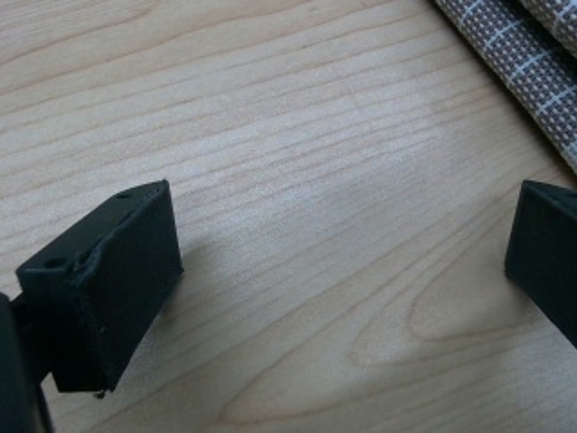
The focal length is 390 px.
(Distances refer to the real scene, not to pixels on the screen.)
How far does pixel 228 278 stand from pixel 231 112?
55mm

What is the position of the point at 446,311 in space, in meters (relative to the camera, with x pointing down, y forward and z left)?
(0.026, 0.102, -0.043)

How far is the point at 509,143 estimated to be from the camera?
4.79 inches

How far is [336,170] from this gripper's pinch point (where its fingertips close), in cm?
1.7

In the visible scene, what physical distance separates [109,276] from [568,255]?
8.5 cm

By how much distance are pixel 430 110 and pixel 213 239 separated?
8.2cm

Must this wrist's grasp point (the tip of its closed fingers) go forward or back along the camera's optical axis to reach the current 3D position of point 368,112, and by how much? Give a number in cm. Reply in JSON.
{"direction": "forward", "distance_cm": 2.1}

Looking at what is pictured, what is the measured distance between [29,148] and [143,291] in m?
0.079

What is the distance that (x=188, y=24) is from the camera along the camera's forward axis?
0.147 metres

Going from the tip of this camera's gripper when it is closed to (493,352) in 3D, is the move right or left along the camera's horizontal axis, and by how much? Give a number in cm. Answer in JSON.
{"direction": "right", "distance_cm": 3.9}

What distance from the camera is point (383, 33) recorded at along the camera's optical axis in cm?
14.2

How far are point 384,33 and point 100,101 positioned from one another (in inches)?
4.03

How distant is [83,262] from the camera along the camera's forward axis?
0.217 feet

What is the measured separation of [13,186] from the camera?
12.3 centimetres

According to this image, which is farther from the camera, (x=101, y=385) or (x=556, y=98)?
(x=556, y=98)

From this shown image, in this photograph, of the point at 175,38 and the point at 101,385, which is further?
the point at 175,38

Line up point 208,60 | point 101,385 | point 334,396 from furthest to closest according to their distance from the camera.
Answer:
point 208,60 > point 334,396 > point 101,385

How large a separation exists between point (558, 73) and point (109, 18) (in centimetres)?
15.4

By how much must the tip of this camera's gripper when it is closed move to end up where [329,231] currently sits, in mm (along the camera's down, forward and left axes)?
(9, 6, 2)

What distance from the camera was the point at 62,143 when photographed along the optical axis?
12.9 cm

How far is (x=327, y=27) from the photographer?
0.471ft

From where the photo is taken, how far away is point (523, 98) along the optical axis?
0.117m

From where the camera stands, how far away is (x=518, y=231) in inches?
3.37

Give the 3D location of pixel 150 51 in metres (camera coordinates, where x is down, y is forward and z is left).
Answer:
(-0.058, 0.142, 0.048)

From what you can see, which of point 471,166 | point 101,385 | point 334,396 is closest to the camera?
point 101,385

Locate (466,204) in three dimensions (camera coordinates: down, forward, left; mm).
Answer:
(-4, 114, -54)

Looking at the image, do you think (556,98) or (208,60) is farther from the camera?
(208,60)
